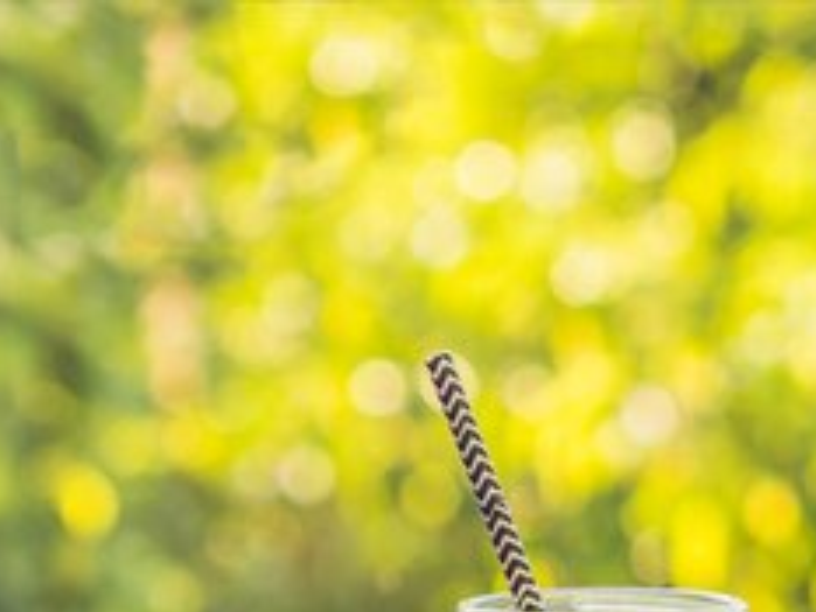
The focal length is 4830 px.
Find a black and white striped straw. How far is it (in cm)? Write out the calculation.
Pixel: (485, 480)
Endpoints: (436, 354), (534, 610)
Apparent size = sqrt((534 - 436)**2 + (610 - 354)**2) = 274 px
True size ~ 6.5 cm
Depth = focal length * true size / apparent size = 4830 * 6.5 / 274 = 114.6 cm
